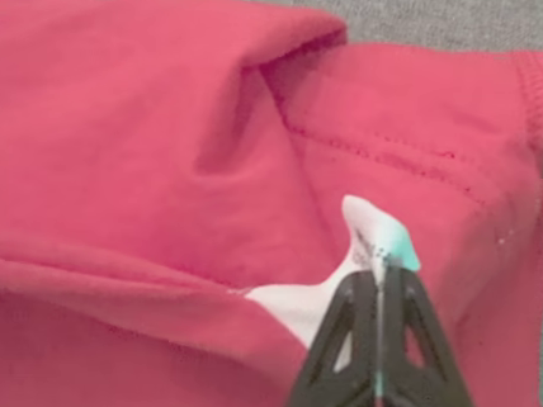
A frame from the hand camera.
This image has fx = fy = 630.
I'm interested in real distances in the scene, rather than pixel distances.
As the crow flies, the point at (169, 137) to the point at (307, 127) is 3.2 cm.
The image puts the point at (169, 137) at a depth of 13.9 cm.
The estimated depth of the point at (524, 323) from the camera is 14.2 cm.
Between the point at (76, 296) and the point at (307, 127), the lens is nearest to the point at (76, 296).
